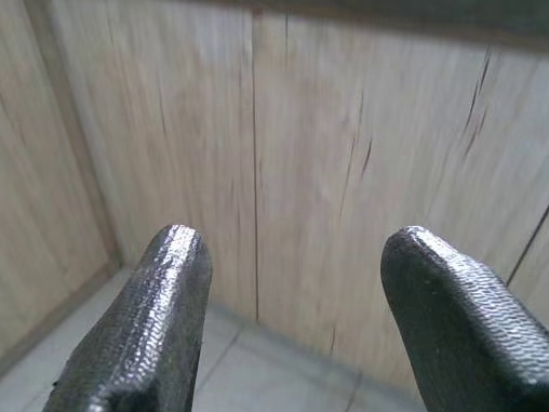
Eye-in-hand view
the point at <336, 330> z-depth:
33.8 inches.
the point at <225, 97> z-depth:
25.4 inches.
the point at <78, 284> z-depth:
39.3 inches.
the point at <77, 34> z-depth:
28.6 inches.
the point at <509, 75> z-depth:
17.7 inches.
